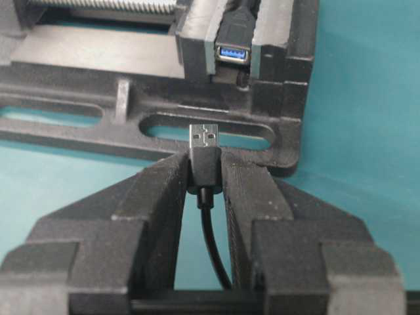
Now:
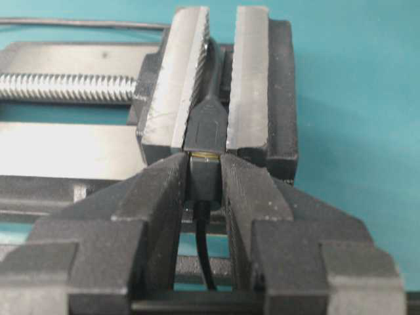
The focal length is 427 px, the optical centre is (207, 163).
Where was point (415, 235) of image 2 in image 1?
[415, 149]
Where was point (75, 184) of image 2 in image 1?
[119, 78]
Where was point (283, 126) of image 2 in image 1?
[304, 34]
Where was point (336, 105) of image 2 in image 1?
[361, 40]
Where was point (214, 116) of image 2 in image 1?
[244, 21]
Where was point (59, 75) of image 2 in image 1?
out of view
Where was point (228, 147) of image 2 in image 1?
[253, 44]
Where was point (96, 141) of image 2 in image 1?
[139, 45]
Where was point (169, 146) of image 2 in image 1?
[203, 39]
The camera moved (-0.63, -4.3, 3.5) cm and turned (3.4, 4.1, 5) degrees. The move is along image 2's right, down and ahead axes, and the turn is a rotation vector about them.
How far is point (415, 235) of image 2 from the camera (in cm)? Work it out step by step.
Match in image 1: (415, 149)
Lens distortion: small
Without the rotation = (415, 149) rotated by (-3.4, -4.1, -5) degrees = (377, 158)
Disparity in y = 158 - 235 = -77 px
Pixels from centre = 158 - 163 = -5 px
Depth = (focal length * move down - pixels from centre * move ahead) / disparity = (427 * (-4.3) - (-5) * 3.5) / (-77) = (-1836.1 - (-17.5)) / (-77) = -1818.6 / (-77) = 23.6 cm
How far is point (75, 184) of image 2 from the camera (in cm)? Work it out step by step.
Match in image 1: (119, 78)
Lens distortion: small
Without the rotation = (119, 78) rotated by (-3.4, -4.1, -5) degrees = (82, 112)
Disparity in y = 112 - 184 = -72 px
Pixels from centre = 112 - 163 = -51 px
Depth = (focal length * move down - pixels from centre * move ahead) / disparity = (427 * (-4.3) - (-51) * 3.5) / (-72) = (-1836.1 - (-178.5)) / (-72) = -1657.6 / (-72) = 23.0 cm
